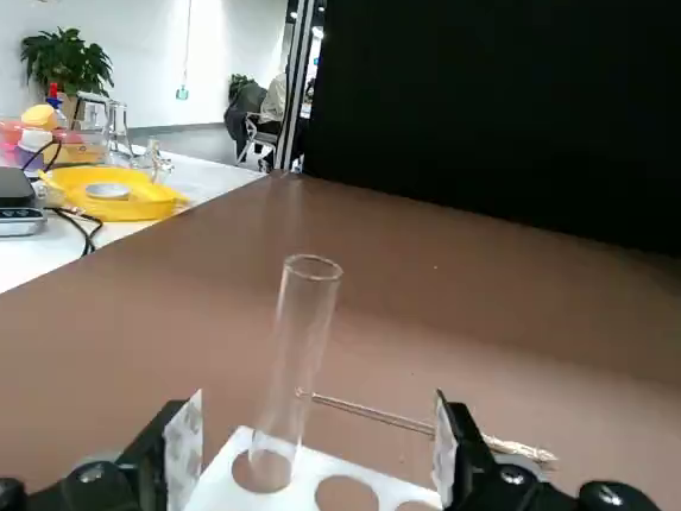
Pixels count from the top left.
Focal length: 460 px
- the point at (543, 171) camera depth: 117.9 cm
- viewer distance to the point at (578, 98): 111.9 cm
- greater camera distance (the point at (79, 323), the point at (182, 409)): the point at (79, 323)
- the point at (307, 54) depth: 117.0 cm
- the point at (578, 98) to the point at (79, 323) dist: 116.9 cm
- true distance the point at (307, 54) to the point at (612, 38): 73.0 cm
